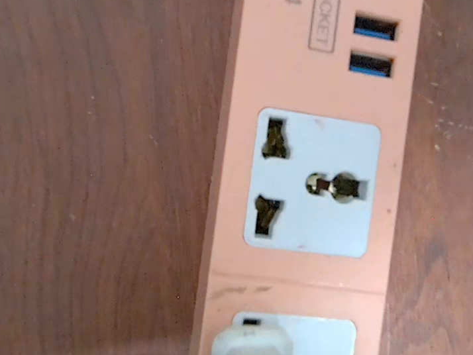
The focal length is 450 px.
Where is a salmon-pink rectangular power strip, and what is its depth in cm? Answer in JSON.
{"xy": [328, 6], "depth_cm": 11.4}
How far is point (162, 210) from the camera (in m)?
0.15
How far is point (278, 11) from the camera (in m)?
0.11
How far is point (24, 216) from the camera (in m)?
0.14
